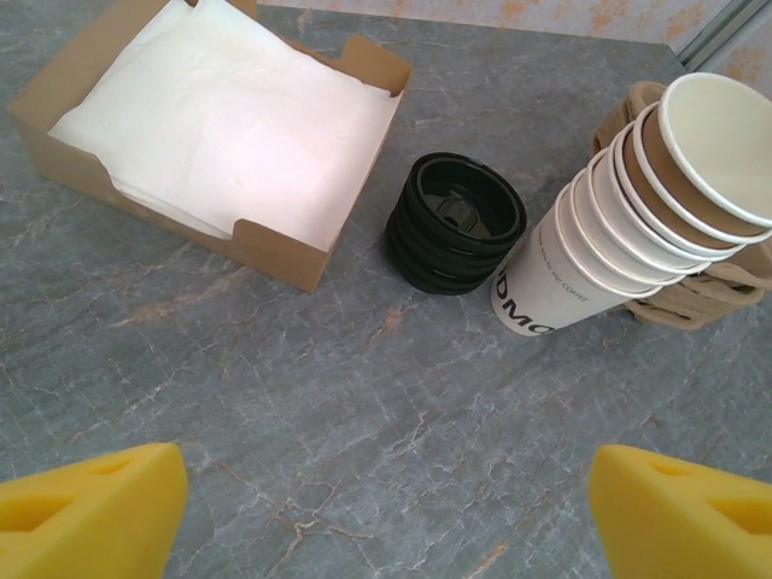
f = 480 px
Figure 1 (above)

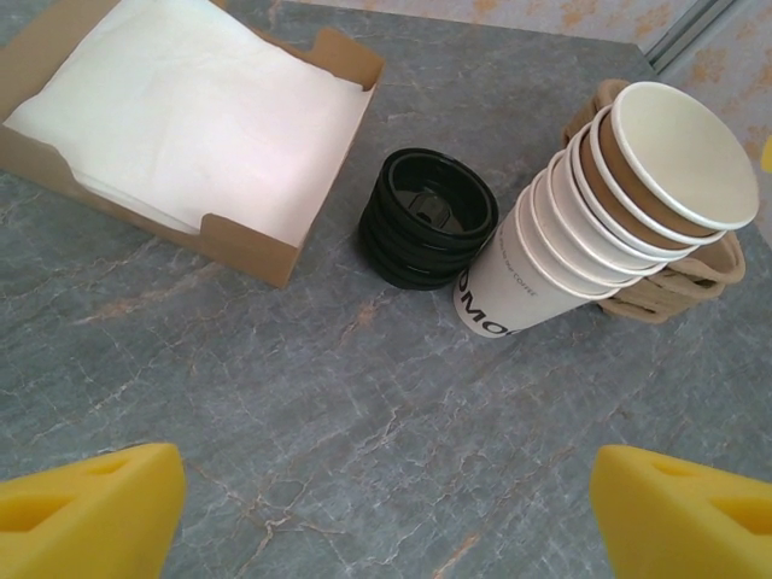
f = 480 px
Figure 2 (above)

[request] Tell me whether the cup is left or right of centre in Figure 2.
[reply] right
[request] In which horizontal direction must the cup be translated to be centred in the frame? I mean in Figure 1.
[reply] left
